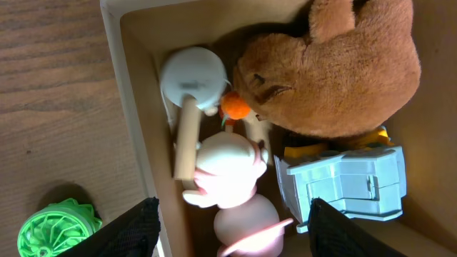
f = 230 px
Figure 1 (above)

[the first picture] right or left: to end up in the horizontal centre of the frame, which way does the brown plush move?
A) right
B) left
B
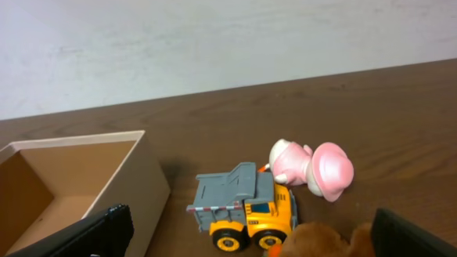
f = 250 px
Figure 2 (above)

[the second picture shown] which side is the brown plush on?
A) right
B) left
A
